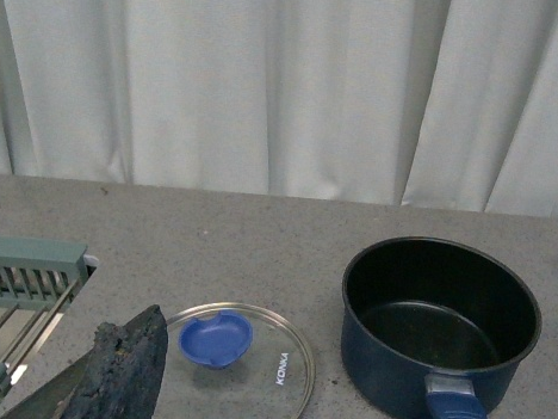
How much distance lies between pixel (x=482, y=11) and pixel (x=304, y=238), point to point? Answer in m. -> 0.341 metres.
quick q: pixel (x=84, y=205) under 2 metres from the cam? -> Yes.
If I drew a straight line from pixel (x=84, y=205) to pixel (x=43, y=171), how long would it be? Answer in m. -> 0.115 metres.
Length of the straight line joining pixel (x=216, y=105) and pixel (x=283, y=112)? Answer in m. -> 0.089 metres.
Looking at this photo, what's the depth of pixel (x=43, y=171)? Answer in m. -> 0.744 metres.
Figure out whether pixel (x=482, y=11) or pixel (x=216, y=105) is nearer the camera. -> Pixel (x=482, y=11).
Estimate how far from the lens pixel (x=283, y=112) is. Answer in m. -> 0.656 metres.
